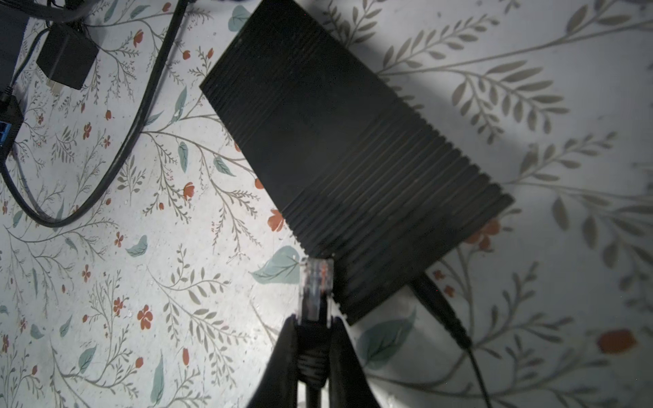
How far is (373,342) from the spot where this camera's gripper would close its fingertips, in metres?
0.031

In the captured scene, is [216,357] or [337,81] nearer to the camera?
[337,81]

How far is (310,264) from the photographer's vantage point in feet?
0.268

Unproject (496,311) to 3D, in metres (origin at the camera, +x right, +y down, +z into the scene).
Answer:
(0.069, 0.040, 0.087)

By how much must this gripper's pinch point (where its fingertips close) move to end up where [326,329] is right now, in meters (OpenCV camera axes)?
(0.005, -0.007, -0.013)

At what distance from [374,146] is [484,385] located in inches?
3.70

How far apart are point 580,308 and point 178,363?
8.05 inches

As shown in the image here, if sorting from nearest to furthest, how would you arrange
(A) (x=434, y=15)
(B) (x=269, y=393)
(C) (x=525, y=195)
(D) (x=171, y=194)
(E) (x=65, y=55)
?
(B) (x=269, y=393)
(C) (x=525, y=195)
(A) (x=434, y=15)
(D) (x=171, y=194)
(E) (x=65, y=55)

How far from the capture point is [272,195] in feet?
0.340

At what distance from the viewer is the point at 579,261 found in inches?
3.13

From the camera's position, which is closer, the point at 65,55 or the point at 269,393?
the point at 269,393

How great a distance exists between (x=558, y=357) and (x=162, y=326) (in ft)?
0.687

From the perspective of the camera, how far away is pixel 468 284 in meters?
0.091

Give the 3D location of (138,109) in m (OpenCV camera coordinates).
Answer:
(-0.145, -0.068, 0.189)

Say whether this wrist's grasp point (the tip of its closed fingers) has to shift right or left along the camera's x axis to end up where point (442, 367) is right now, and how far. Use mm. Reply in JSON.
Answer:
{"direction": "right", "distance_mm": 53}

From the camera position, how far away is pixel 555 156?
0.085m

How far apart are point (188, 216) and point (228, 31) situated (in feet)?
0.421

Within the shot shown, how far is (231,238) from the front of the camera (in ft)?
0.471

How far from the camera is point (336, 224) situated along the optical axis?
3.52 inches

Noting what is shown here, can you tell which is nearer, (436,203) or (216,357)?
(436,203)

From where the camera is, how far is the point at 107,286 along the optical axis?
0.192 m

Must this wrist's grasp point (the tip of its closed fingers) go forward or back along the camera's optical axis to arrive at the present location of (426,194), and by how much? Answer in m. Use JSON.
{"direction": "back", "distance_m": 0.017}

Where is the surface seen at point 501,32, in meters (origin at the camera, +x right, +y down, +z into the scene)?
(0.079, -0.066, 0.097)

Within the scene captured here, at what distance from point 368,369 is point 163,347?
0.141m

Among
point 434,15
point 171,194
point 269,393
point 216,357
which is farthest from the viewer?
point 171,194

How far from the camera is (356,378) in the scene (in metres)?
0.063
